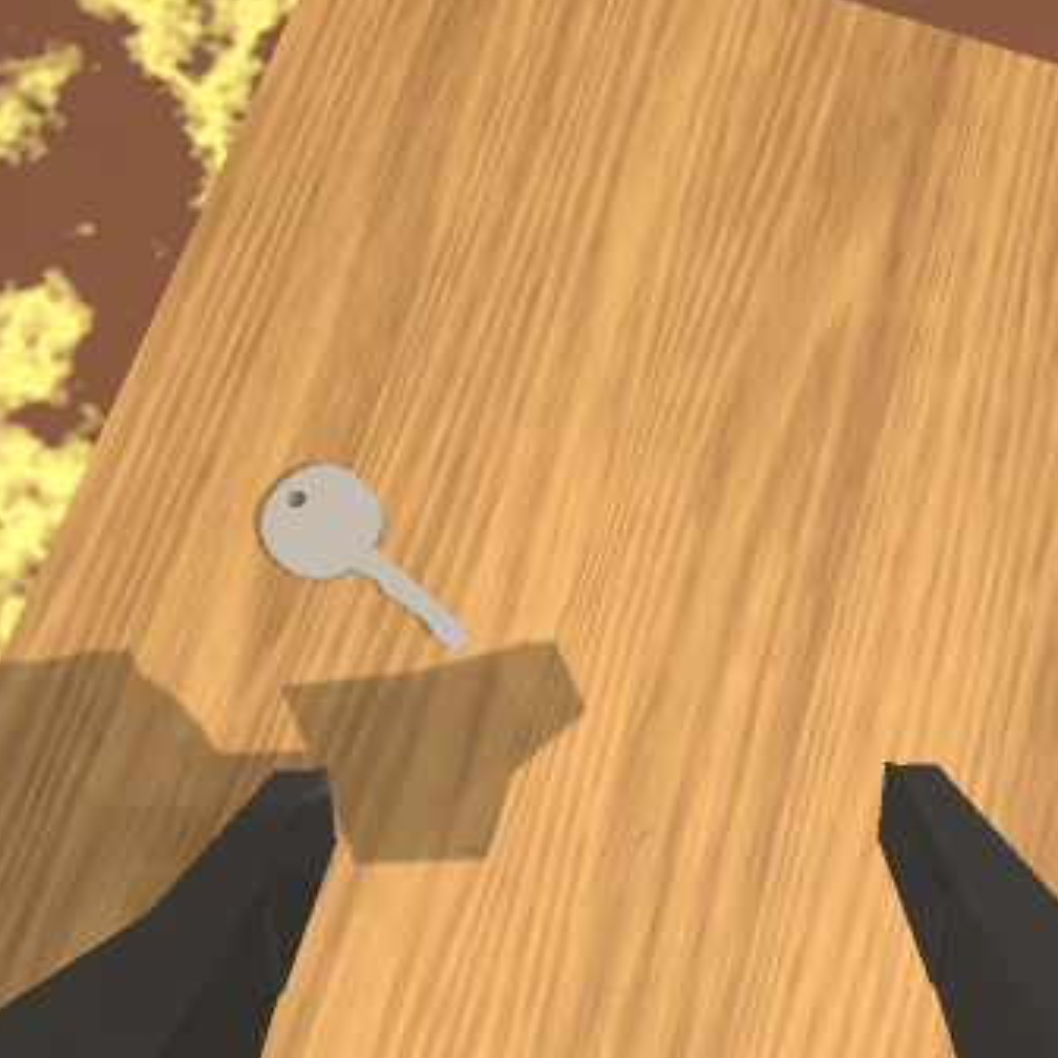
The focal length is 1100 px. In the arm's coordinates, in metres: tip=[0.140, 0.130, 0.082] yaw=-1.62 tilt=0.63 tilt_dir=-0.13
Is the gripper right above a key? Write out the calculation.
Key: pixel (344, 543)
Spot straight below the gripper: (590, 802)
Offset right in the image ≈ -0.056 m
Offset up in the image ≈ 0.058 m
Image right, in the arm's axes = (cos(yaw), sin(yaw)) = (cos(-1.62), sin(-1.62)) = (-0.049, -0.999)
Image up, in the arm's axes = (-sin(yaw), cos(yaw)) = (0.999, -0.049)
Move = offset right × image right + offset up × image up = -0.056 × (-0.049, -0.999) + 0.058 × (0.999, -0.049) = (0.061, 0.053) m
New position = tip + move = (0.140, 0.130) + (0.061, 0.053) = (0.201, 0.183) m
Length of the move = √(0.061² + 0.053²) = 0.081 m
Lined up (within 0.02 m)? 0.081 ≥ 0.02, so no
